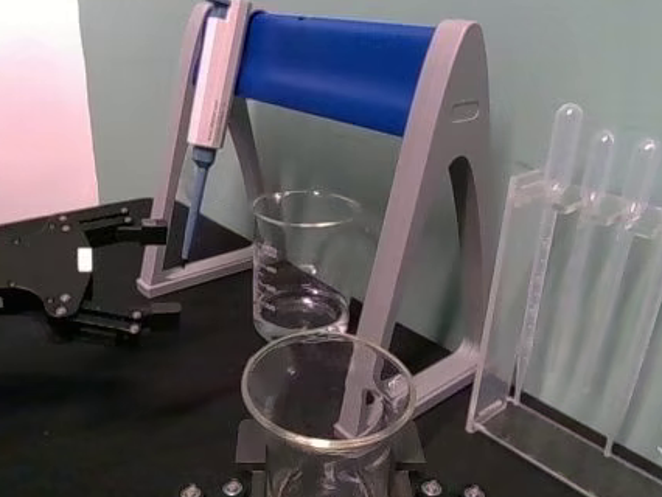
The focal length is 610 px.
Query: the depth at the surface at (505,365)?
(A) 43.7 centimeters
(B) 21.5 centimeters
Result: (A)
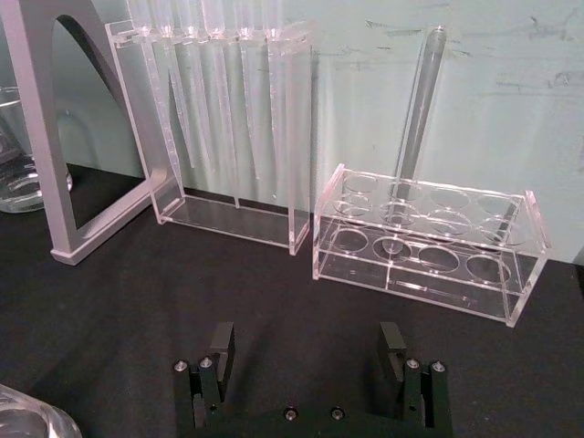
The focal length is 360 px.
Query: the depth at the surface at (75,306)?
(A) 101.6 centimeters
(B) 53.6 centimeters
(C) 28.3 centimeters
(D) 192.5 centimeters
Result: (C)
